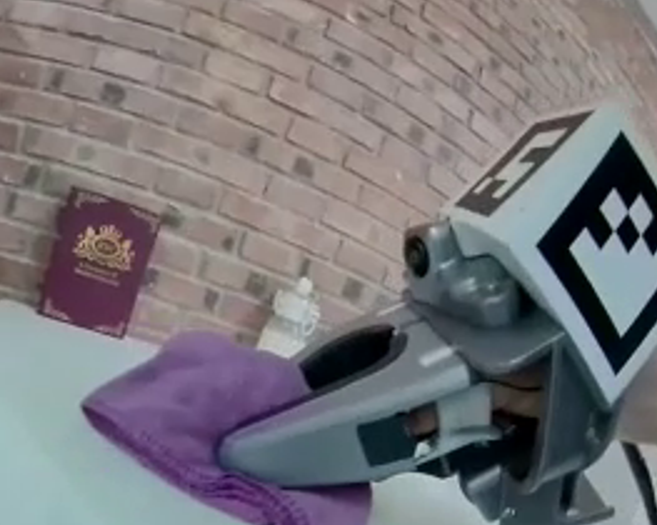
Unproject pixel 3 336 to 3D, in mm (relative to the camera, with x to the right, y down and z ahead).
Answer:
(-393, 68, 346)

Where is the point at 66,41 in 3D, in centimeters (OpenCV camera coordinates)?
(-41.0, -42.8, 55.6)

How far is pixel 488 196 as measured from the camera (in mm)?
154

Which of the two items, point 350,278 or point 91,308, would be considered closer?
point 91,308

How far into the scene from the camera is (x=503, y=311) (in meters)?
0.133

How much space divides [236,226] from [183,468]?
1.945 feet

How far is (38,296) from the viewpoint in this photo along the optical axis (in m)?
0.534

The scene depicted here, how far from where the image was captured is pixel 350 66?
2.584 ft

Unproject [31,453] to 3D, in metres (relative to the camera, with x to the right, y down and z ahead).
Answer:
(-0.194, 0.120, 0.174)

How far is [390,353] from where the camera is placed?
0.145 meters

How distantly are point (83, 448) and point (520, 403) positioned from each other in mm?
274

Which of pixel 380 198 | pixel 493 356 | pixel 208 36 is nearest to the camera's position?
pixel 493 356

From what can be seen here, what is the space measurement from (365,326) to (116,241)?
1.691 ft

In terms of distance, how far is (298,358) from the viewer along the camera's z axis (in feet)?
0.636

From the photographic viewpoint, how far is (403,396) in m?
0.123

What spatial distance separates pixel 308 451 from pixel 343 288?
668 millimetres

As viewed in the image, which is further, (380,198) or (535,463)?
(380,198)

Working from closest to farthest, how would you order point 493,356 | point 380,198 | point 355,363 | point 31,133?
point 493,356, point 355,363, point 31,133, point 380,198

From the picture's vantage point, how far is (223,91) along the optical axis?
26.73 inches

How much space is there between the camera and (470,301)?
142mm

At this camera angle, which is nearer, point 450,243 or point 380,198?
point 450,243

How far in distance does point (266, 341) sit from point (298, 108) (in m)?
0.438

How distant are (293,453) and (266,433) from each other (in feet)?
0.042
